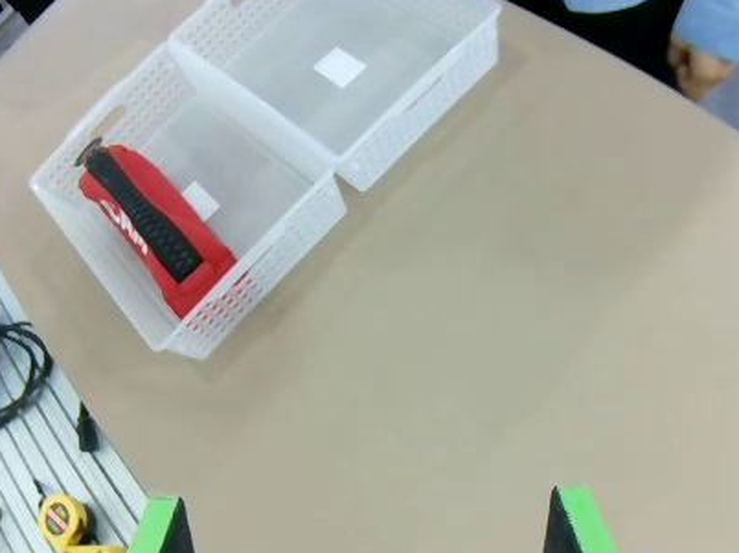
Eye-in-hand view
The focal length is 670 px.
<question>How far back from the lens is the spot at pixel (484, 26)?
Options: 5434 millimeters | 2545 millimeters | 559 millimeters | 1192 millimeters</question>
<answer>559 millimeters</answer>
<question>Find the depth of the spot at pixel (545, 397).
Options: 255 millimeters | 494 millimeters</question>
<answer>494 millimeters</answer>
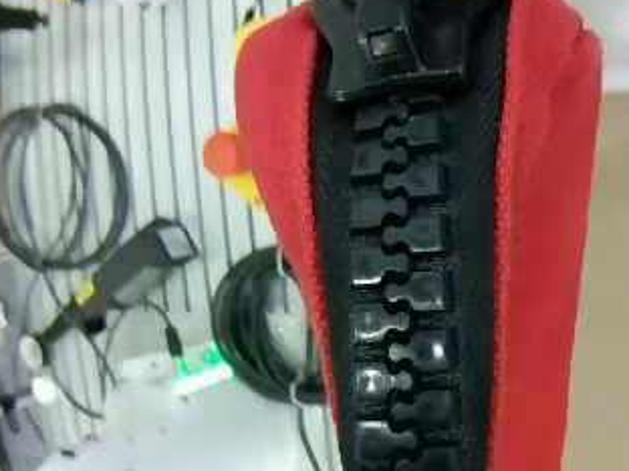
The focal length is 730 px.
<question>How far back from the lens is the spot at pixel (563, 85)?
Options: 131 millimeters | 202 millimeters</question>
<answer>131 millimeters</answer>
<question>Find the depth of the spot at pixel (519, 437).
Options: 69 millimeters | 299 millimeters | 143 millimeters | 33 millimeters</question>
<answer>143 millimeters</answer>
